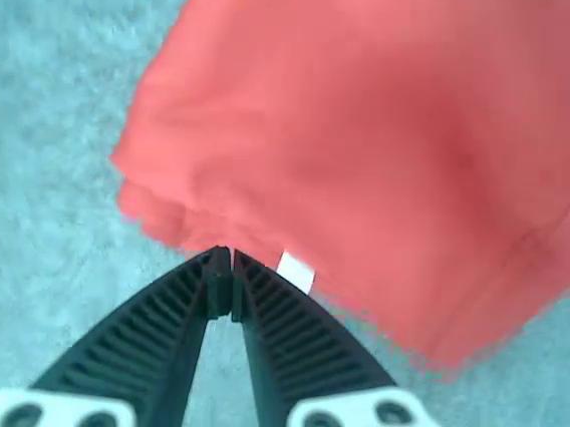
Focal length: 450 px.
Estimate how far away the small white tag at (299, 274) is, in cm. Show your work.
Real span ≈ 1.7 cm
Opposite edges: (280, 262), (312, 283)
Apparent span = √((312 - 280)² + (283 - 262)²) = 38 px
Distance from the camera = focal length × real span / apparent span = 450 × 1.7 / 38 = 20.1 cm
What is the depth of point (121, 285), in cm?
19.9
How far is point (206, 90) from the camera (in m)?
0.172
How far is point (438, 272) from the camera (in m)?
0.199
